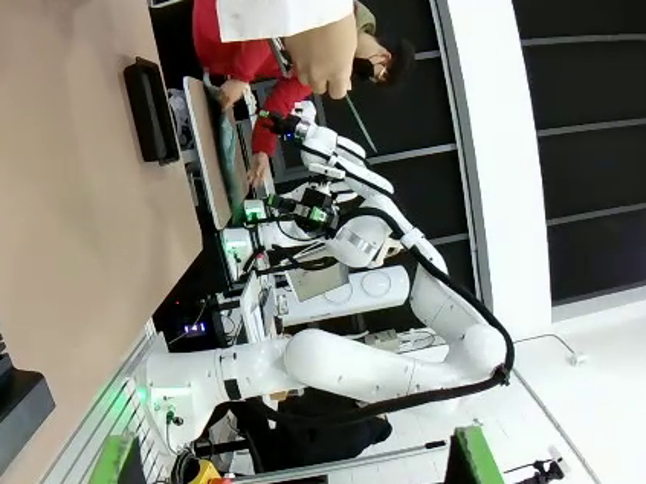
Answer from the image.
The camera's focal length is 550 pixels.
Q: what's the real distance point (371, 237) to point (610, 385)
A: 12.2 feet
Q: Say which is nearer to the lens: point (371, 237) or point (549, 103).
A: point (371, 237)
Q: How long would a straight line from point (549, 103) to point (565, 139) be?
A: 1.3 feet
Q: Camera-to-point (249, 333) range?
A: 7.3 feet
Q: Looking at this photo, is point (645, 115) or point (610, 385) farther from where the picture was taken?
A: point (645, 115)
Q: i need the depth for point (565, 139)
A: 15.9 feet
